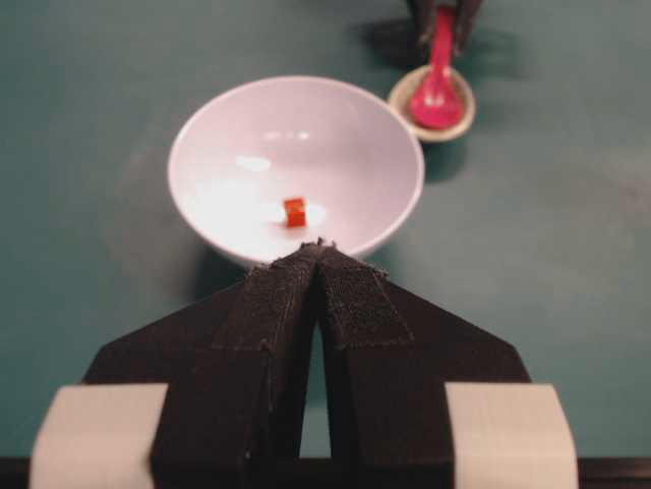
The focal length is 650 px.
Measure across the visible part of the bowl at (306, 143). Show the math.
Actual size ≈ 13.0 cm
Edge pixels: (168, 177), (423, 158)
Apparent size = √((423 - 168)² + (177 - 158)²) = 256 px
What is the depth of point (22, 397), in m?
0.314
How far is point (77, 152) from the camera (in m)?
0.410
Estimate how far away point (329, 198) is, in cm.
38.4
